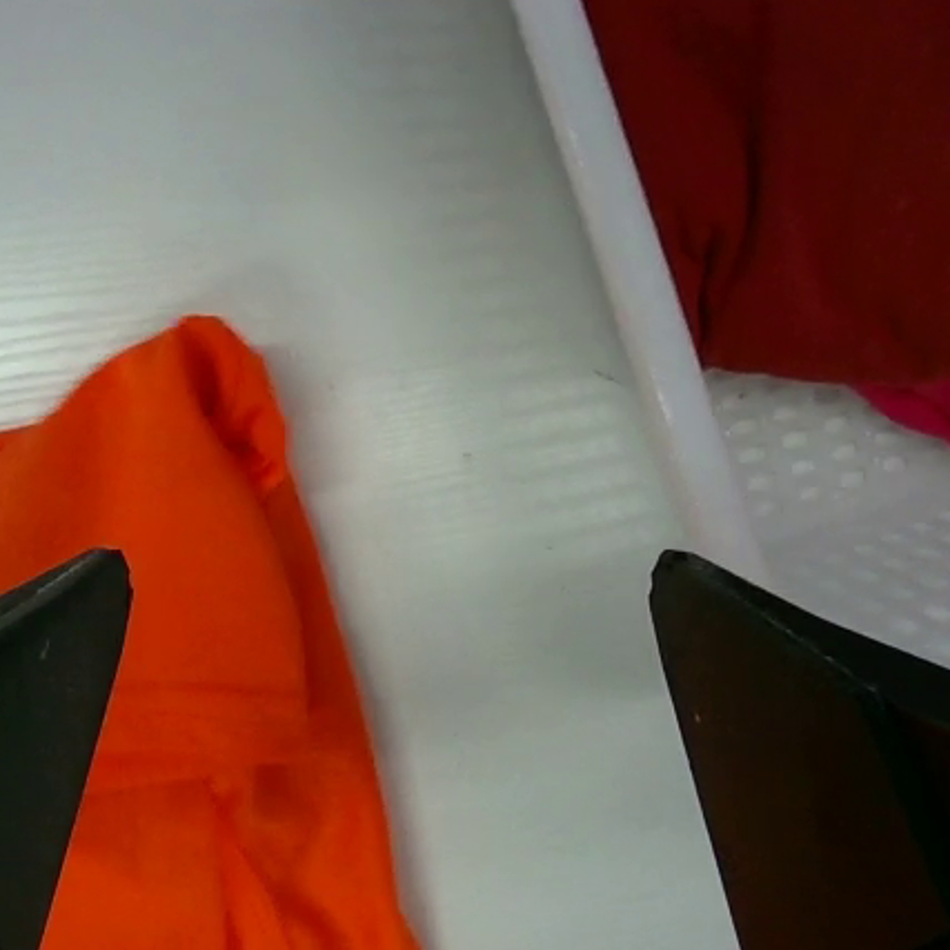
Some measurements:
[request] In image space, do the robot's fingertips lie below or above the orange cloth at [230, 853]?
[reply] In the image, the robot's fingertips are above the orange cloth at [230, 853].
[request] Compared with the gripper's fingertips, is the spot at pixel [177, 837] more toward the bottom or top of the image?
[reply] The spot at pixel [177, 837] is closer to the bottom edge than the gripper's fingertips.
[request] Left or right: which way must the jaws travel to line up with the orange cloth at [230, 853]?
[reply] That's left.
